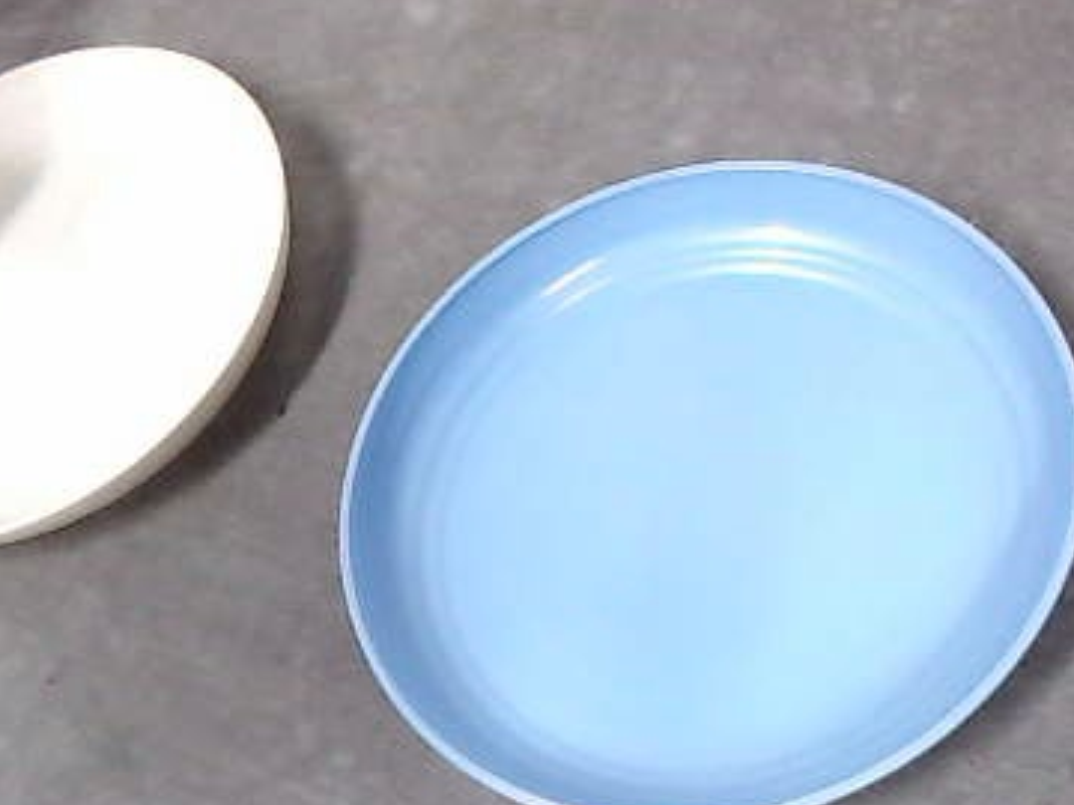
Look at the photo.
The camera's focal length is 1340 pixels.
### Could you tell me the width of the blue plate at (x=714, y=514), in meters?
0.196

